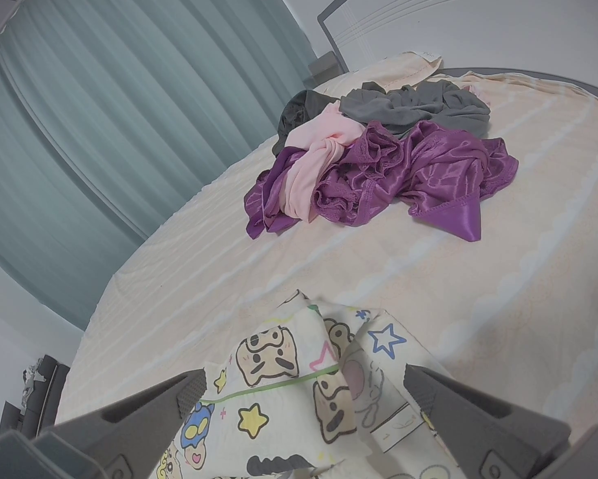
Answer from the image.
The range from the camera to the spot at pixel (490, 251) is 13.3 centimetres.
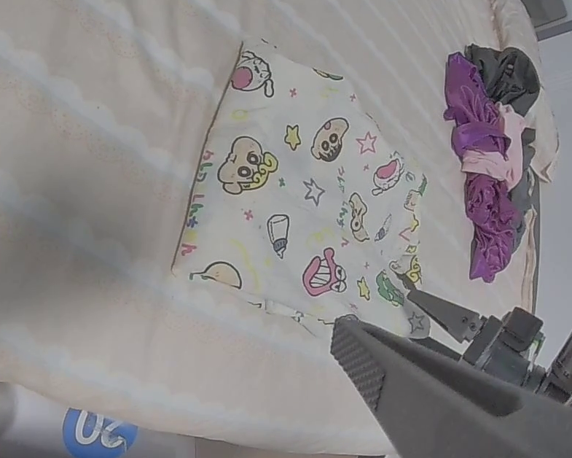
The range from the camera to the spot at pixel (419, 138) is 57.9 centimetres.
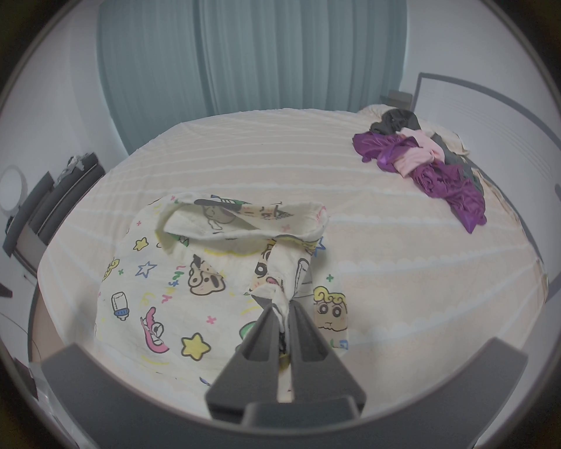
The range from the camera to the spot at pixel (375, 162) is 33.4 centimetres.
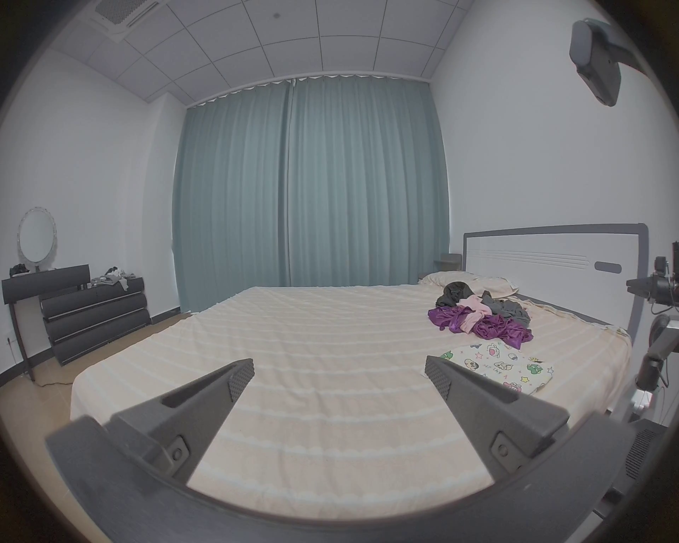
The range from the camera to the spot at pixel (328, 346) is 58.4 centimetres.
